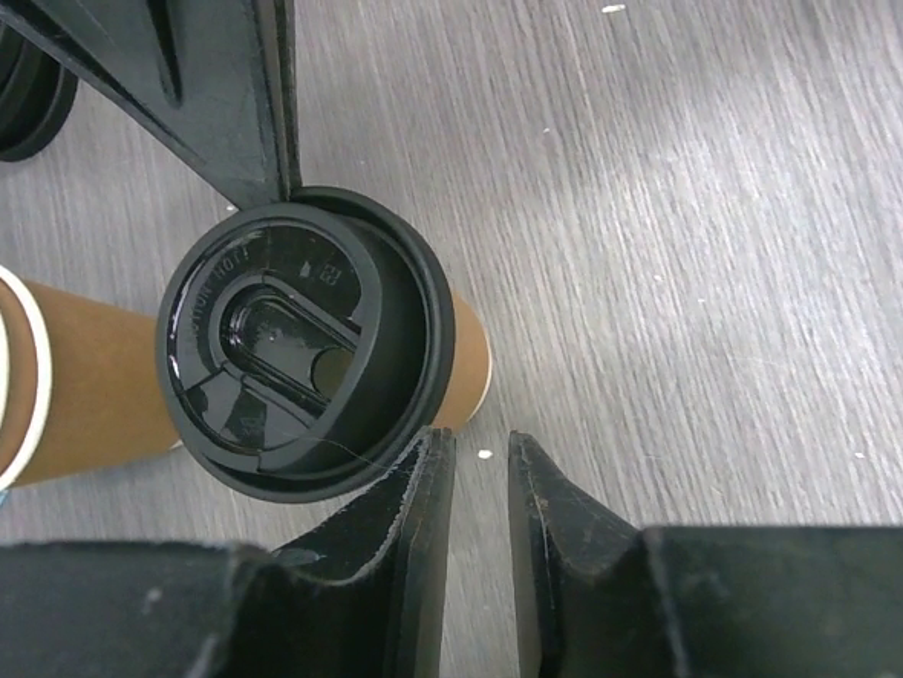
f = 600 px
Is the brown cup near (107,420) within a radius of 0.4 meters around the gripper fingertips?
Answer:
yes
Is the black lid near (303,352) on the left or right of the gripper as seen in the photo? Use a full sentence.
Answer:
The black lid near (303,352) is positioned to the gripper's left.
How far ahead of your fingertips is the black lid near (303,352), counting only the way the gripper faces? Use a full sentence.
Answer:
Depth-wise, along the approach, the black lid near (303,352) lies in front of the fingers by 0.019 meters.
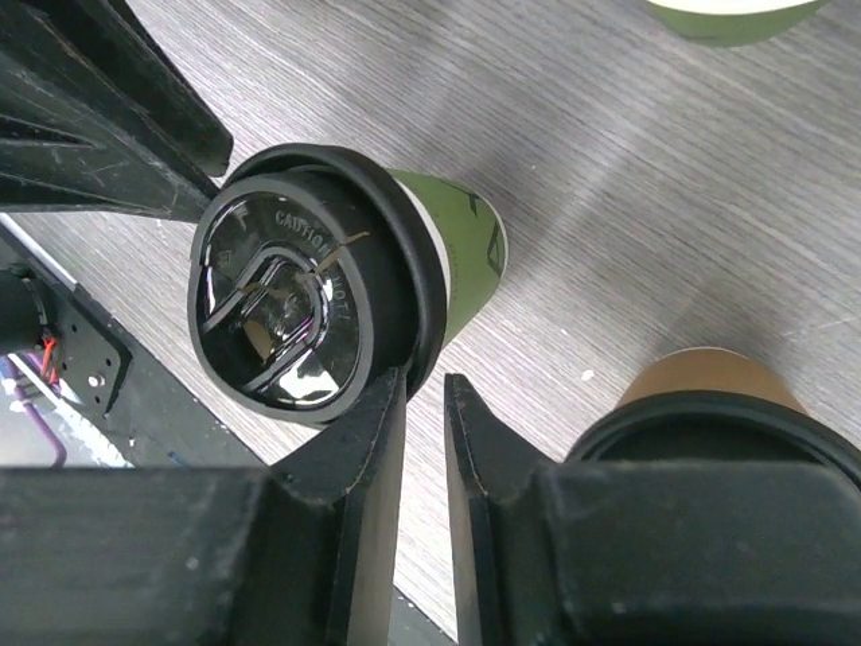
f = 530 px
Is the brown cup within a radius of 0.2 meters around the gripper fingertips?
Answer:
yes
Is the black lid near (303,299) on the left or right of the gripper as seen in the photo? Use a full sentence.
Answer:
The black lid near (303,299) is positioned to the gripper's left.
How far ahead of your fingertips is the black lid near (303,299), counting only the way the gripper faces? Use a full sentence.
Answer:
Depth-wise, along the approach, the black lid near (303,299) lies in front of the fingers by 0.016 meters.
